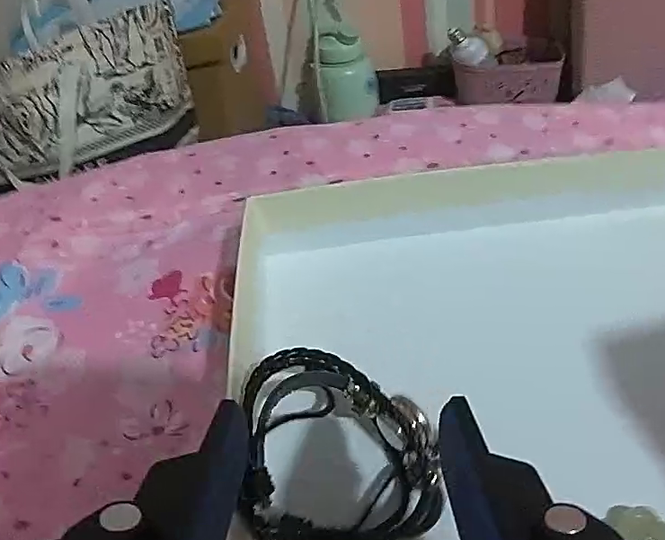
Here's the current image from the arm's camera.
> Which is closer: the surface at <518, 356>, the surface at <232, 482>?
the surface at <232, 482>
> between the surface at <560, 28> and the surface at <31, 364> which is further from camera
the surface at <560, 28>
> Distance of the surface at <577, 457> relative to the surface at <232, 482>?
12.4 cm
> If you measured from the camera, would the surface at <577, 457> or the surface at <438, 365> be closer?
the surface at <577, 457>
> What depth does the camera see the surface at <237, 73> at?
78.2 cm
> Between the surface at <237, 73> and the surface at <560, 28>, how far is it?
56.4 cm
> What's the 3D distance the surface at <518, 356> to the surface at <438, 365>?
3.1 cm
